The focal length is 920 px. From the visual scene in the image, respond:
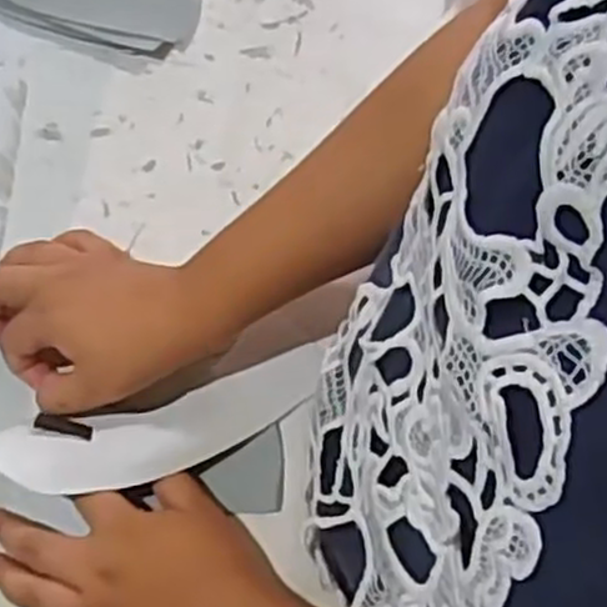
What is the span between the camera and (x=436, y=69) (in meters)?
0.408

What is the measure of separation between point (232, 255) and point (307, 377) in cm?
8.7

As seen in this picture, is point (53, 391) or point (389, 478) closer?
point (389, 478)

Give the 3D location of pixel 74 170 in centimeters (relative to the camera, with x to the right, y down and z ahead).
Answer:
(-13.5, -7.9, 55.0)

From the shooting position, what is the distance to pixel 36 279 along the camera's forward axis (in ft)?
1.567

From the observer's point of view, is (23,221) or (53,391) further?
(23,221)

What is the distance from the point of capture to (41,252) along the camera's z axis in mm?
496

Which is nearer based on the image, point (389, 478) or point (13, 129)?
point (389, 478)

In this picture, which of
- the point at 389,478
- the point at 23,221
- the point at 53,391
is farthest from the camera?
the point at 23,221

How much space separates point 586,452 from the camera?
7.65 inches

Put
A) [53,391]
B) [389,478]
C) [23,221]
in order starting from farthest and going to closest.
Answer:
[23,221] > [53,391] > [389,478]

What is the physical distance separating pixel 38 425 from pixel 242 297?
12.3 centimetres

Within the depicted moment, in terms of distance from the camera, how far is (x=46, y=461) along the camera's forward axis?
46.0cm

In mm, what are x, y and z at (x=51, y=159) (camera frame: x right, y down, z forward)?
(-149, -86, 553)

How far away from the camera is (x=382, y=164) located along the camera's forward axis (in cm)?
42.1

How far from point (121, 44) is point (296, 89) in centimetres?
11.3

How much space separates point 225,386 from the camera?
1.625 feet

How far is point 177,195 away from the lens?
54.1 centimetres

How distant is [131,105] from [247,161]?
0.266 feet

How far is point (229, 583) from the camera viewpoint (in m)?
0.428

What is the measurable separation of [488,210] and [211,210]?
1.059ft

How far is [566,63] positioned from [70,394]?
32.5 centimetres

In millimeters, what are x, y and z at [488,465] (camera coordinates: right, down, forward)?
(46, 40, 226)
